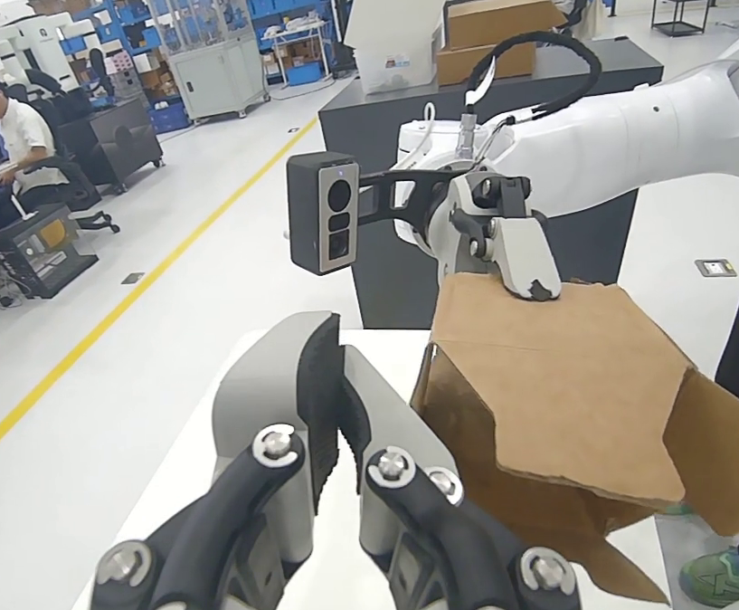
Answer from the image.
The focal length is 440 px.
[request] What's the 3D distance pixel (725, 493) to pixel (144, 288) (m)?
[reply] 2.660 metres
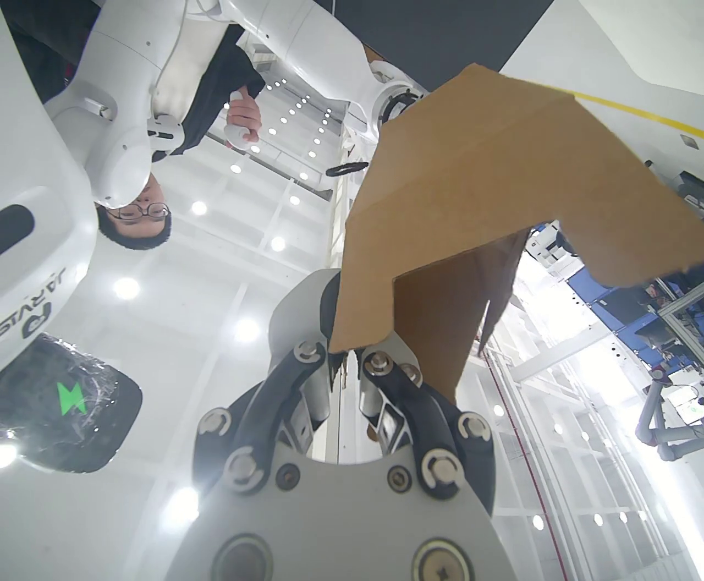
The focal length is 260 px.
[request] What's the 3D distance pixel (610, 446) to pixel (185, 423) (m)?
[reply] 8.912 metres
